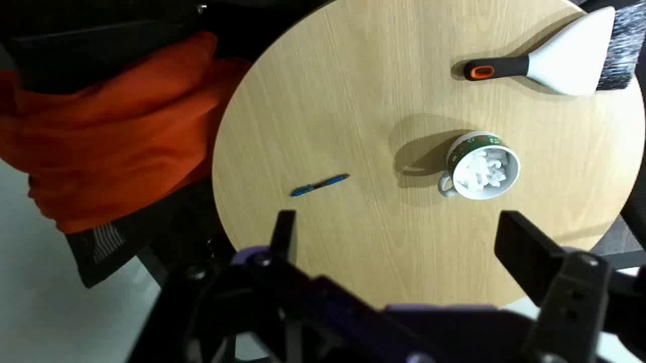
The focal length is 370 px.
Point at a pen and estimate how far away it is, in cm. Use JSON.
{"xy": [319, 185], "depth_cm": 81.1}
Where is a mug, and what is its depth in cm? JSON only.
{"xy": [463, 149], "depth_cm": 68.9}
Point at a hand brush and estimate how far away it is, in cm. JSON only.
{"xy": [560, 59], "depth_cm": 61.5}
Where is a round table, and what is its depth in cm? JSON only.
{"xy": [353, 95], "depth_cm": 69.0}
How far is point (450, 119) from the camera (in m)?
0.71
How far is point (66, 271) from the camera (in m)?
1.43
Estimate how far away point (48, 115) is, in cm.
50.0
